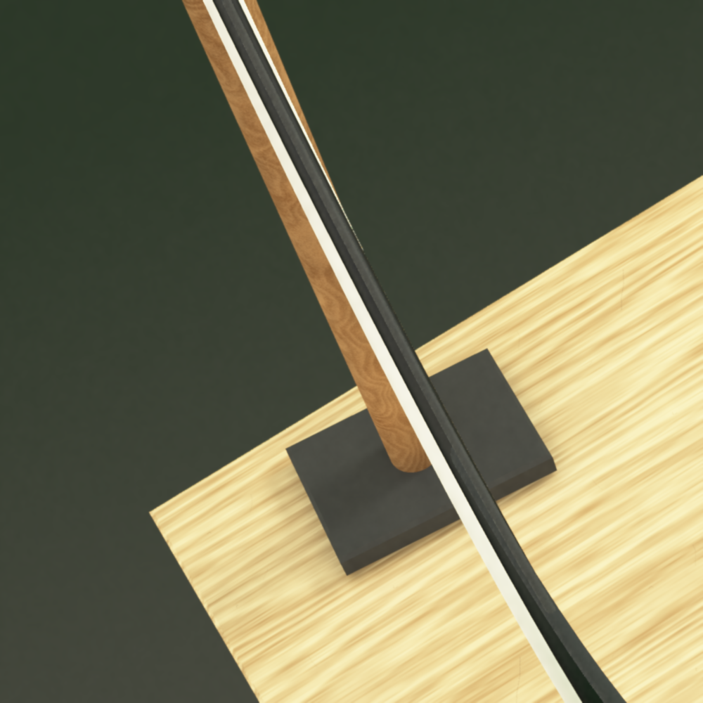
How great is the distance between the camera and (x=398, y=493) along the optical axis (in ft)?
3.09

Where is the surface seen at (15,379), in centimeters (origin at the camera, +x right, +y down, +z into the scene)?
(-35.8, 3.0, 214.5)

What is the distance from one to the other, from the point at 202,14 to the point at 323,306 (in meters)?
0.17

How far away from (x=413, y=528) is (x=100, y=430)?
1.18 meters

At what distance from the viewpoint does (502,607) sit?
90.8 centimetres

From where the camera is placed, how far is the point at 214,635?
1.89 m

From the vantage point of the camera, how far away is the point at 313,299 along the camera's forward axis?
209.9 cm

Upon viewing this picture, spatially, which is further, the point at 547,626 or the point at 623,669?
the point at 623,669

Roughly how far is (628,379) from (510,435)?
2.60 inches

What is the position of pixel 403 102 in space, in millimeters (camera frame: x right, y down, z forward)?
(58, -275, 2236)

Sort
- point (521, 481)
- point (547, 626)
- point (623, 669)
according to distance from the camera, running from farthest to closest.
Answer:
1. point (521, 481)
2. point (623, 669)
3. point (547, 626)

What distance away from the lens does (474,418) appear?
956 mm

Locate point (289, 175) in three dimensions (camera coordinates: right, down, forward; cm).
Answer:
(-2.2, -6.3, 72.4)

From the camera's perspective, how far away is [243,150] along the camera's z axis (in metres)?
2.26

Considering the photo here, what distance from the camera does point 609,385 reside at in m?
0.96

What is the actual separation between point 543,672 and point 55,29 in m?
1.74

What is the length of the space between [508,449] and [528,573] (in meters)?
0.34

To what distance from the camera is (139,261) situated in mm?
2199

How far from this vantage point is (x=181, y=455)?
202.3cm

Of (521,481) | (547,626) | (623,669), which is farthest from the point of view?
(521,481)

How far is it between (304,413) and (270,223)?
0.26 metres

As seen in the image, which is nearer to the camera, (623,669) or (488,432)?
(623,669)
